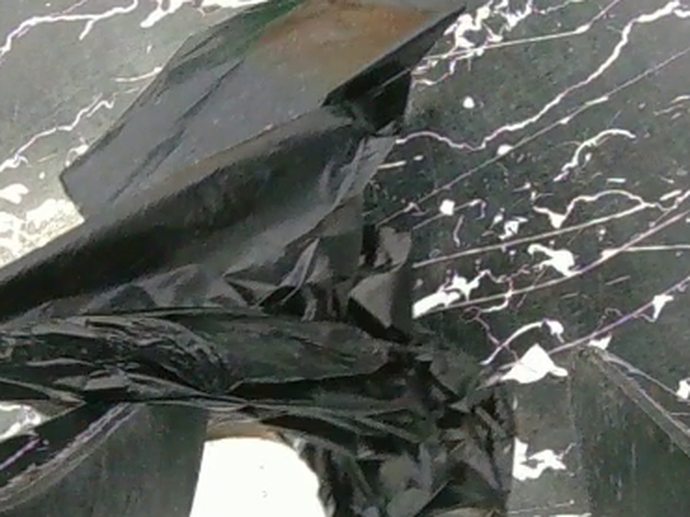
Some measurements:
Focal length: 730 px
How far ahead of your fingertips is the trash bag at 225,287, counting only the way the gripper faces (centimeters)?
Along the gripper's pointing direction, the trash bag at 225,287 lies ahead of the fingertips by 2.0 centimeters.
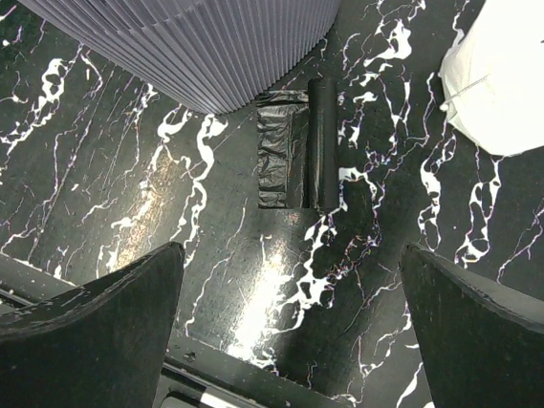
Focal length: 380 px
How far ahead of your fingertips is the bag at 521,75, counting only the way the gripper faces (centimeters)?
Along the gripper's pointing direction, the bag at 521,75 lies ahead of the fingertips by 16.8 centimeters.
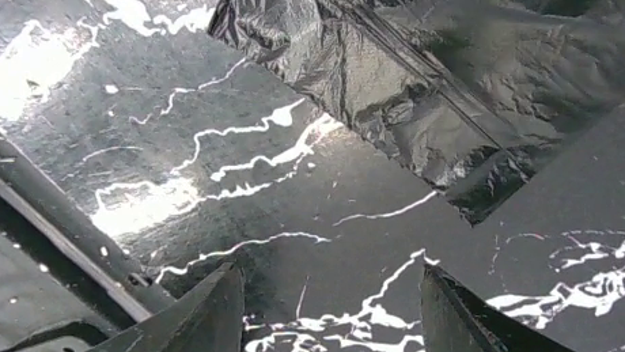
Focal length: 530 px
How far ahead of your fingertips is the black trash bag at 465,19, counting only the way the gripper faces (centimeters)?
Along the gripper's pointing direction, the black trash bag at 465,19 lies ahead of the fingertips by 6.2 centimeters.
